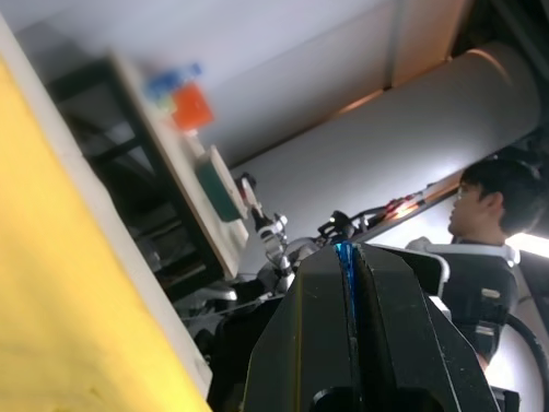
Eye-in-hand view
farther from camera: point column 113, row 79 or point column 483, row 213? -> Looks like point column 113, row 79.
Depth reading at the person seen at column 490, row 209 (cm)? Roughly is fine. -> About 96 cm.
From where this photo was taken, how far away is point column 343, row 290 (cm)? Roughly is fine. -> Approximately 7 cm.
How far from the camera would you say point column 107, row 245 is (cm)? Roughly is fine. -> Its depth is about 51 cm.
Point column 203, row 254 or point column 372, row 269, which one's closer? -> Closer: point column 372, row 269
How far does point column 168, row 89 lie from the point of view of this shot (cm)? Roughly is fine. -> Its depth is about 129 cm.
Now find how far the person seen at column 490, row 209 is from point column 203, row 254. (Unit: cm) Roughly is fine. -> Approximately 73 cm.
